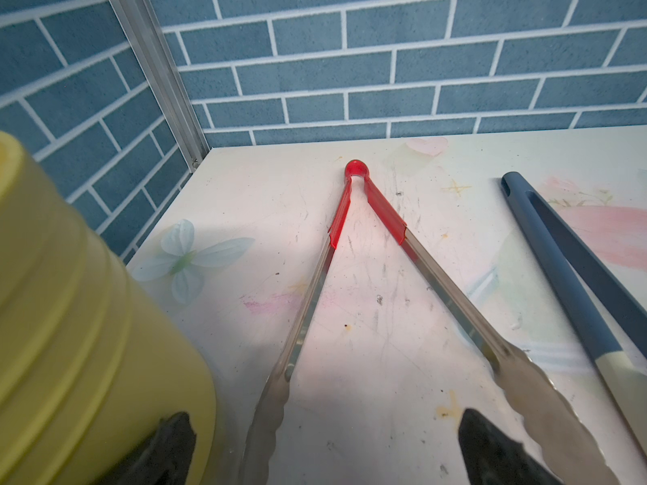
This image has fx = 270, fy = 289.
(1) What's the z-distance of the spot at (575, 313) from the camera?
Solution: 17.8 centimeters
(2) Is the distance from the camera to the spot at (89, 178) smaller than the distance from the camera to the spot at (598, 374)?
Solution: no
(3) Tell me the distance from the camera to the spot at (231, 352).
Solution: 19.4 centimeters
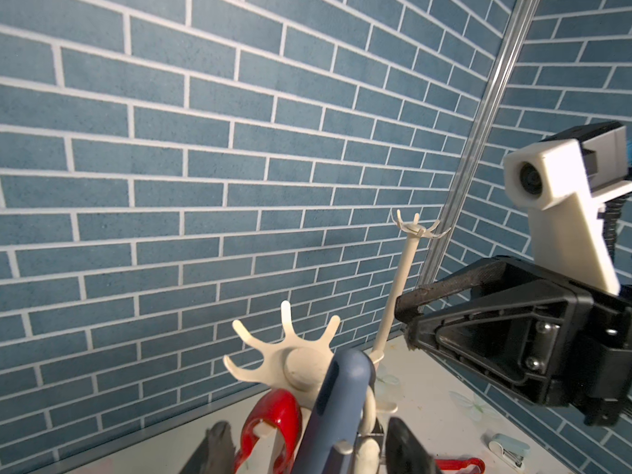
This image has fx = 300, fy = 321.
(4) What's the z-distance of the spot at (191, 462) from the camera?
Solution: 7.1 centimeters
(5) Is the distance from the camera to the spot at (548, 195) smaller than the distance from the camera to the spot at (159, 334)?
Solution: yes
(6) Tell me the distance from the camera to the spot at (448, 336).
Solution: 17.7 centimeters
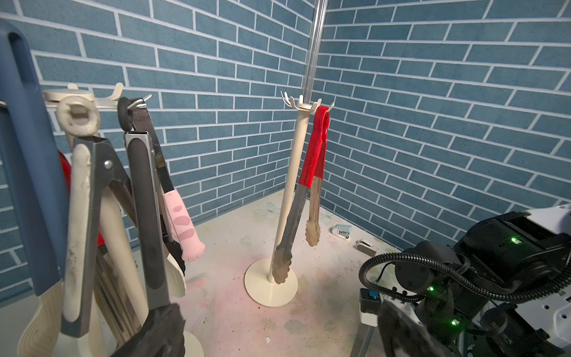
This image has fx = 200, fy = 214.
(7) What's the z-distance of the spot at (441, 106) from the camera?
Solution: 59.5 centimeters
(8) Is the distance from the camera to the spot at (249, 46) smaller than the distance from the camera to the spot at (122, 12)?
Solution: no
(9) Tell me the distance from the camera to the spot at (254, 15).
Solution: 56.8 centimeters
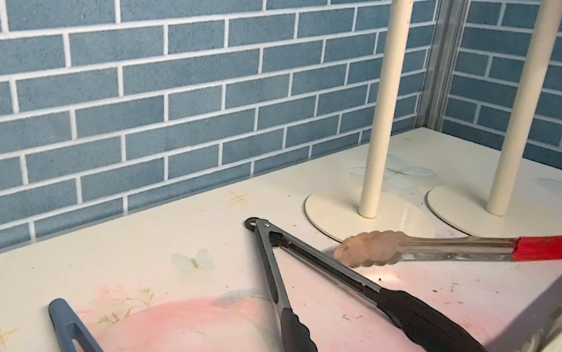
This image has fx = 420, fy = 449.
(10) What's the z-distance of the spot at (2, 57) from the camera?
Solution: 35.9 centimeters
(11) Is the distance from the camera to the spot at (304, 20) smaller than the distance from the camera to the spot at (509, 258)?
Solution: no
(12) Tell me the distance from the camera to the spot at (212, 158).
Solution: 60.7 centimeters
